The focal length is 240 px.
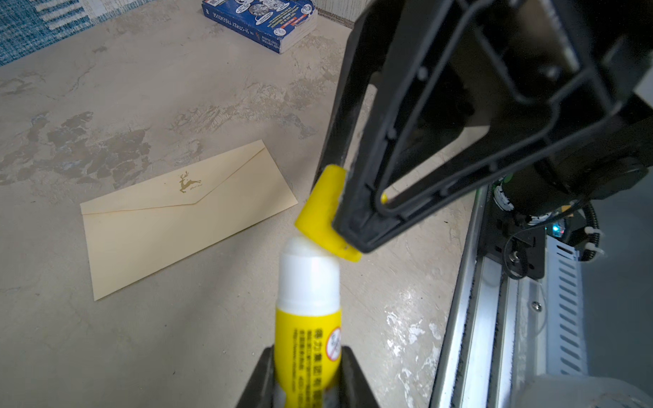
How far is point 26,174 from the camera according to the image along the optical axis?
254 mm

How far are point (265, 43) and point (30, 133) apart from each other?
0.372 meters

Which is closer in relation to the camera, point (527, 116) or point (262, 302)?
point (527, 116)

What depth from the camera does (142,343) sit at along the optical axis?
203 millimetres

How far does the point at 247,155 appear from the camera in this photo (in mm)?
316

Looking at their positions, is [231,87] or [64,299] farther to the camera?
[231,87]

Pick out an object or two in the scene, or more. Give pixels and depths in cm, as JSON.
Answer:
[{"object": "yellow glue stick", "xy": [309, 324], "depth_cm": 7.8}, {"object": "blue printed book", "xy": [261, 17], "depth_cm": 44.2}]

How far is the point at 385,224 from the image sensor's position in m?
0.078

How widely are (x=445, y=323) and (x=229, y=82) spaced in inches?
17.03

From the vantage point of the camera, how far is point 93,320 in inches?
8.01

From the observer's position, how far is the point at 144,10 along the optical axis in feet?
1.467

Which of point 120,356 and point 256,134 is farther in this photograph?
point 256,134

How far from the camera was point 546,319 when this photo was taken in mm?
278

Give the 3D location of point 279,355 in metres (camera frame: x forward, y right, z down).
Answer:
(0.081, -0.016, 0.048)

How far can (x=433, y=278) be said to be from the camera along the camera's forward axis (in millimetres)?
280

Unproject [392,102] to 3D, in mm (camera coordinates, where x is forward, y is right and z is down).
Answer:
(64, 17, -25)

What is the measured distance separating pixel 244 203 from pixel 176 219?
0.077 metres

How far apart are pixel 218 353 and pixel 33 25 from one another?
594 millimetres
